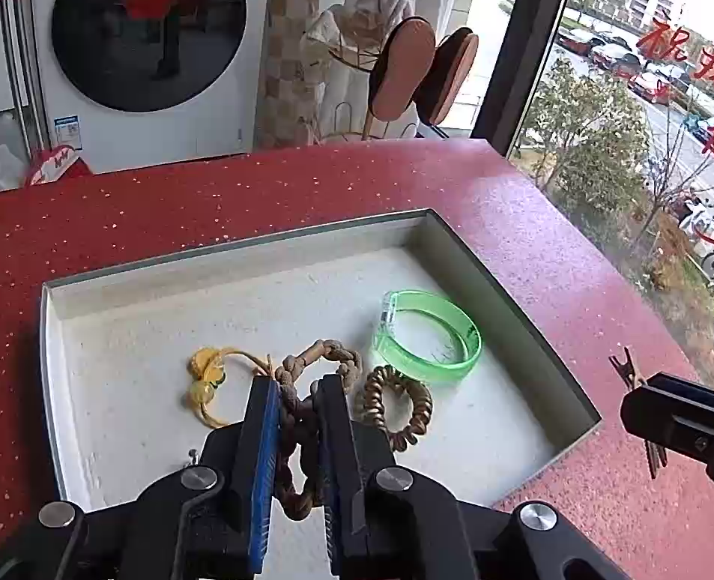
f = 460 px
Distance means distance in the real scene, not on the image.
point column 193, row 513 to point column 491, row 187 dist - 466 millimetres
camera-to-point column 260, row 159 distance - 424 millimetres
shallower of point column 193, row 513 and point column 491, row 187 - point column 193, row 513
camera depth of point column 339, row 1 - 1157 millimetres
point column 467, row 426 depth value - 271 millimetres
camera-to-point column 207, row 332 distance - 276 millimetres
